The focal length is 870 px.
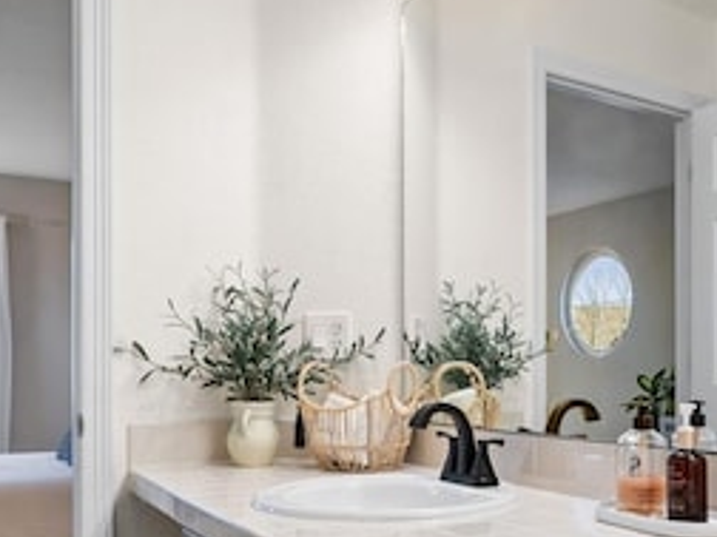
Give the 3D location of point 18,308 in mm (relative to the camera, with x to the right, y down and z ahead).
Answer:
(-2162, 308, 6344)

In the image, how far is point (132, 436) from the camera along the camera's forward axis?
87.3 inches

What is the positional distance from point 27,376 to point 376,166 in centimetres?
458

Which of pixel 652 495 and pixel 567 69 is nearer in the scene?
pixel 652 495

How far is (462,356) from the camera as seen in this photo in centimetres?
205

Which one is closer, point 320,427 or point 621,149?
point 621,149

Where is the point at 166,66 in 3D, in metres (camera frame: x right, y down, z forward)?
(-0.44, -0.48, 2.35)

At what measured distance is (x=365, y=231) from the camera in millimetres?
2425

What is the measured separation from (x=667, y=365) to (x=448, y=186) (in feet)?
3.09

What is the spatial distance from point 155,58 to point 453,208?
813 millimetres

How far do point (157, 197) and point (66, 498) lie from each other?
215 cm

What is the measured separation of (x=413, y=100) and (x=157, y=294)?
0.82 m

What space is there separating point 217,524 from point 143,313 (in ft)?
2.90

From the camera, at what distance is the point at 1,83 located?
4606 mm

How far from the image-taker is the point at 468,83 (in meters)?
2.11

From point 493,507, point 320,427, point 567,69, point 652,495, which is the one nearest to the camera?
point 652,495

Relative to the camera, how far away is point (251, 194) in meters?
2.42

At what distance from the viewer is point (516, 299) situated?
186cm

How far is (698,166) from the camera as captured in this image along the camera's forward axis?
1.30m

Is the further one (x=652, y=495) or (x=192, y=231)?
(x=192, y=231)

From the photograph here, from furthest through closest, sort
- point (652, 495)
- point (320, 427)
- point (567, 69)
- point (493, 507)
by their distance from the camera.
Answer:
point (320, 427) → point (567, 69) → point (493, 507) → point (652, 495)

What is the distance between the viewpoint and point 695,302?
1.28m

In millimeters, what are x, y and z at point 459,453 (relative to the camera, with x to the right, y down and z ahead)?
(206, 376, 1724)
